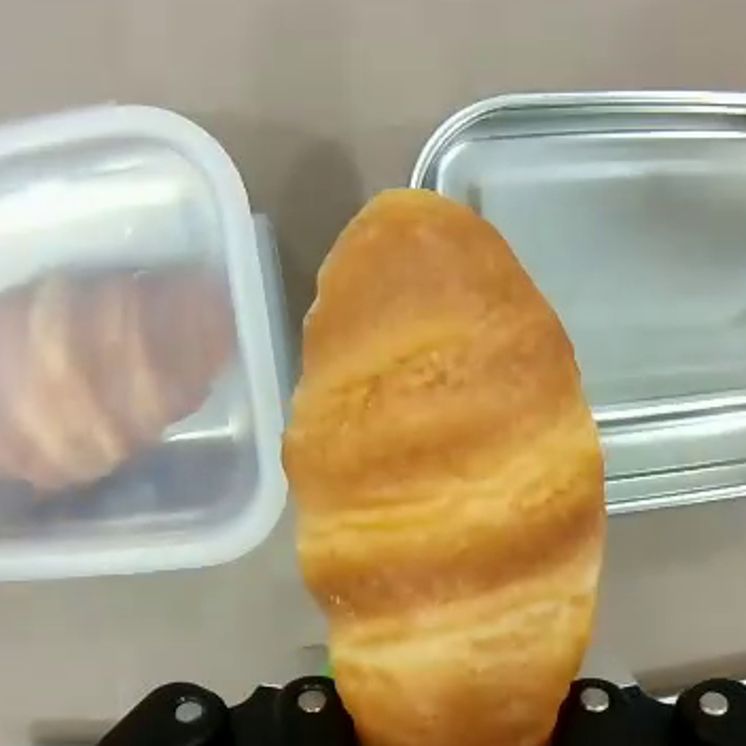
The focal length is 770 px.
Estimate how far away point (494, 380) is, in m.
0.099
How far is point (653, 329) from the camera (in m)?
0.275
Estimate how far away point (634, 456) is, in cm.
25.9
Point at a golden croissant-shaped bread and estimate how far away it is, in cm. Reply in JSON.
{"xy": [441, 443], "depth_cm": 9.8}
